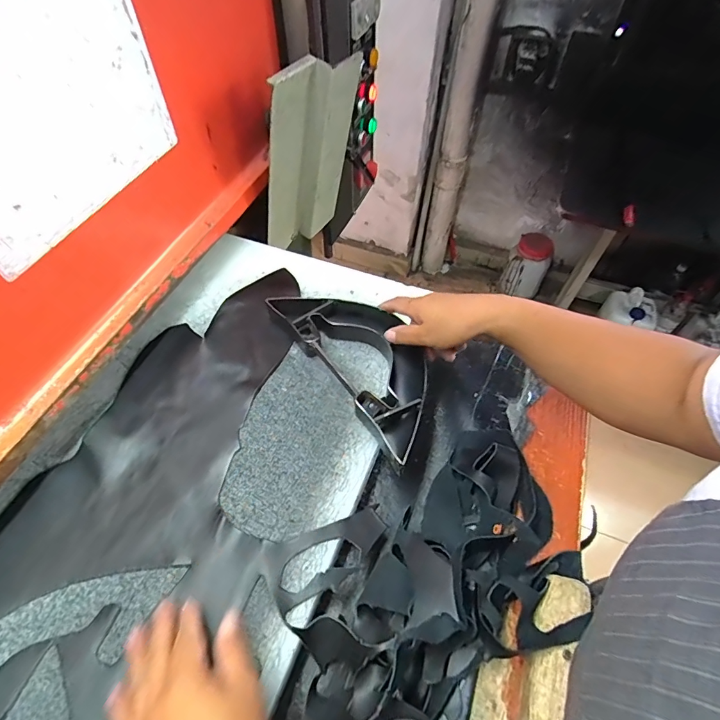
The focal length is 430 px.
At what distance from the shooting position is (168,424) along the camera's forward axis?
0.478 meters

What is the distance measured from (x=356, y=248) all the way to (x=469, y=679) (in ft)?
6.244

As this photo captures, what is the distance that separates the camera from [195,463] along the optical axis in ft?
1.474

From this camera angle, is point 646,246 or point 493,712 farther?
point 646,246

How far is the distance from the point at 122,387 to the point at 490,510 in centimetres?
42.3

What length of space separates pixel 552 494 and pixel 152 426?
436 millimetres

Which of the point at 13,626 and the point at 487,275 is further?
the point at 487,275

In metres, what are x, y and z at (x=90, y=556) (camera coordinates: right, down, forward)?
(-0.248, 0.181, 0.397)

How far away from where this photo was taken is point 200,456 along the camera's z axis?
0.455 meters

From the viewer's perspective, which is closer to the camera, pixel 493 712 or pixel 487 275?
pixel 493 712

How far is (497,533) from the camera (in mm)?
396

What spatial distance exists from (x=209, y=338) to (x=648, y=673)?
50.2 centimetres

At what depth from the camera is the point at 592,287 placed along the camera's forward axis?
182.0 cm

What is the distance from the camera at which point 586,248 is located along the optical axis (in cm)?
181.5

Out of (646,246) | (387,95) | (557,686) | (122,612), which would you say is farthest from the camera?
(646,246)

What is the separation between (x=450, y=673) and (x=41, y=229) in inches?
20.16

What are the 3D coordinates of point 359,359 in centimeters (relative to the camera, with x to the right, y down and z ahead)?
(-0.1, 0.0, 53.1)

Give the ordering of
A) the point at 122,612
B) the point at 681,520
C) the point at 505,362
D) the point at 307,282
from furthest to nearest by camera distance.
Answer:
1. the point at 307,282
2. the point at 505,362
3. the point at 122,612
4. the point at 681,520

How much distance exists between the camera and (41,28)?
329 millimetres

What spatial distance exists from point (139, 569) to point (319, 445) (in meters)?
0.198

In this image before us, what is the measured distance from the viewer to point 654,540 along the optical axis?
0.270 metres

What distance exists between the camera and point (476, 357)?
1.851 feet

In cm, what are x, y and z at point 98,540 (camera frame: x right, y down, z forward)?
(-24.5, 16.9, 40.4)
